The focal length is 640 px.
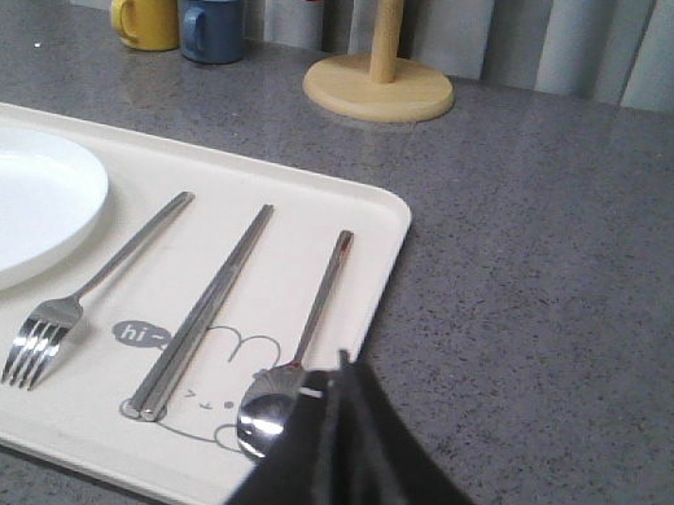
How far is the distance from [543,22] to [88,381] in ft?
1.832

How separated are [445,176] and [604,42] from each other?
0.897ft

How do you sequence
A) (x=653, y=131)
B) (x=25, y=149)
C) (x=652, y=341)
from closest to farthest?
1. (x=652, y=341)
2. (x=25, y=149)
3. (x=653, y=131)

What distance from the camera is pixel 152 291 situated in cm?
36.1

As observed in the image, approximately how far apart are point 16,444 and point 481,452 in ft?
0.669

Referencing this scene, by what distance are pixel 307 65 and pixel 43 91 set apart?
26.0cm

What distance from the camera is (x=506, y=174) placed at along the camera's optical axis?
1.690 ft

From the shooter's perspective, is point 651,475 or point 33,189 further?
point 33,189

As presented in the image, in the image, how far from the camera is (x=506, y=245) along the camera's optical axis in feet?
1.419

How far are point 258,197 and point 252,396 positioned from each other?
0.183 meters

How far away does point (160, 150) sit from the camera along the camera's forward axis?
1.592 ft

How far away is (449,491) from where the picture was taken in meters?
0.075

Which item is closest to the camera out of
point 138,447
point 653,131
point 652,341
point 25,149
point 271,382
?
point 138,447

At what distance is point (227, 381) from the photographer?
1.032 ft

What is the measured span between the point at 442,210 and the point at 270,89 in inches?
9.50

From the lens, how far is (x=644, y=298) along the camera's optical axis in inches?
15.65

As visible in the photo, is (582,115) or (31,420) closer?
(31,420)

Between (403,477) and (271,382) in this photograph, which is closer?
(403,477)

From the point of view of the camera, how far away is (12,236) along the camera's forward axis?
38.6cm

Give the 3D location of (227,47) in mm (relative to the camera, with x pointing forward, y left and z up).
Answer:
(650, 112, 210)

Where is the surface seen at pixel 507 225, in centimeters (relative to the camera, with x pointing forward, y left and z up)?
(45.2, -12.0, 1.9)

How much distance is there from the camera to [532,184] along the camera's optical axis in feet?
1.655

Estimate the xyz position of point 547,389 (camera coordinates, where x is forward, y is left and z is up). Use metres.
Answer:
(0.330, -0.107, -0.070)
